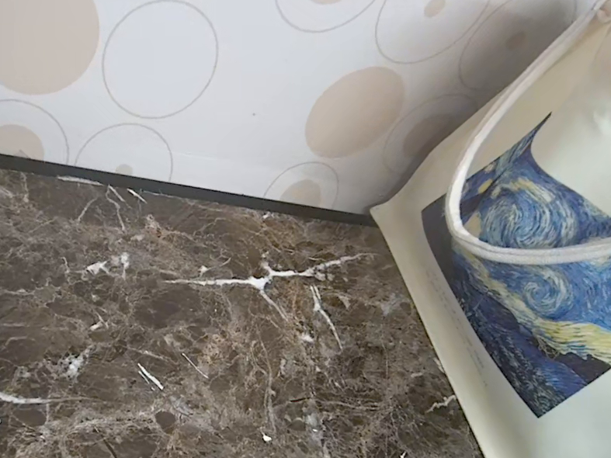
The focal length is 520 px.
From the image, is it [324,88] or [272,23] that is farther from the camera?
[324,88]

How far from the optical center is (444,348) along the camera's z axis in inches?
23.01

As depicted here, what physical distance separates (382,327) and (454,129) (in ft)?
0.796

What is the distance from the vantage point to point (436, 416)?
0.533m

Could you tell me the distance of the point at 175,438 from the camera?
35.4cm

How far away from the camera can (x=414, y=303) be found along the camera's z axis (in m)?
0.628

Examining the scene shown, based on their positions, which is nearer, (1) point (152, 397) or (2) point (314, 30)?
(1) point (152, 397)

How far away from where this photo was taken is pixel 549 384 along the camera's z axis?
19.46 inches

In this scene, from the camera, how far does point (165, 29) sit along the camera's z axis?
45.1 centimetres

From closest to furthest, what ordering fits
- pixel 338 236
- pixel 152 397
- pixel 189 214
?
pixel 152 397, pixel 189 214, pixel 338 236

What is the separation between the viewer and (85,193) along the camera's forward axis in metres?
0.451

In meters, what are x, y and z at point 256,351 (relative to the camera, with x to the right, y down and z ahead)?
(-0.043, 0.100, 0.451)

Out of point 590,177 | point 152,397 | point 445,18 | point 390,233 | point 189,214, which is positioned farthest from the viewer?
point 390,233

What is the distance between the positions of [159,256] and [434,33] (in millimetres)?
325

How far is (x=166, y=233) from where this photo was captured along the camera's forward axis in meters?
0.478

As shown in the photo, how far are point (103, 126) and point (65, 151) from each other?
44mm

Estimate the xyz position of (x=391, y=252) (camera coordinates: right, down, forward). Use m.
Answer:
(0.092, 0.031, 0.669)

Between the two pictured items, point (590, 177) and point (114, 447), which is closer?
point (114, 447)

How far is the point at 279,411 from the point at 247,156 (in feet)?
0.884

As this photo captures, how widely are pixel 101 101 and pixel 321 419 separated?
0.330 metres

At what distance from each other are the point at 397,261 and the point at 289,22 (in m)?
0.285

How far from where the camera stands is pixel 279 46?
1.675 feet

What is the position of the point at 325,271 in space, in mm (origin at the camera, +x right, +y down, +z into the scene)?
(16, 44, 578)
